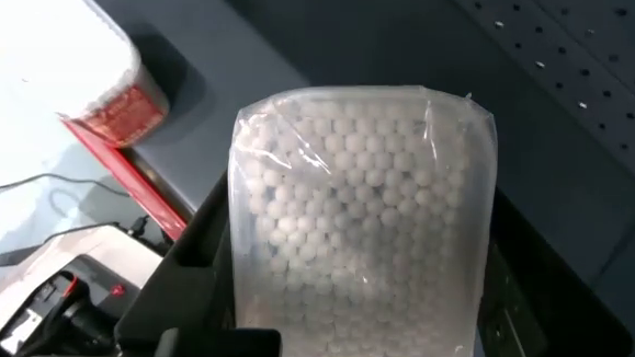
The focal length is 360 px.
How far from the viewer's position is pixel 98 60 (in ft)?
0.655

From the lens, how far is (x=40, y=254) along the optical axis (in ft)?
2.931

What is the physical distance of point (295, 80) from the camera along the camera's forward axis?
291 millimetres

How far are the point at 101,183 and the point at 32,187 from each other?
199 millimetres

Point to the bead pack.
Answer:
(362, 229)

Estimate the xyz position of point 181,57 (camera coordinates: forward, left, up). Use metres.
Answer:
(0.289, 0.109, 0.098)

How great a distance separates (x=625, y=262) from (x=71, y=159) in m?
1.282

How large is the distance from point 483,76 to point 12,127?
1314 millimetres

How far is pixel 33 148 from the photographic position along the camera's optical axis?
3.543ft

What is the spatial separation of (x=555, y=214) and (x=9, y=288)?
112.1 centimetres

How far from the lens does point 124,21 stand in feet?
0.961

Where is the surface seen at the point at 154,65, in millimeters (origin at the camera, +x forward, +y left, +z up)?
(285, 130, 91)

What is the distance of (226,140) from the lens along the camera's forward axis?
273mm

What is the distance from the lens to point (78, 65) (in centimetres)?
19.8

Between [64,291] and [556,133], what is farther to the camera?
[64,291]

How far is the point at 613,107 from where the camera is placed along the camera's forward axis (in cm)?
27.2

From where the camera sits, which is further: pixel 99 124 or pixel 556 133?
pixel 556 133

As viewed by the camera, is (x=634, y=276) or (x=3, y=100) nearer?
(x=634, y=276)
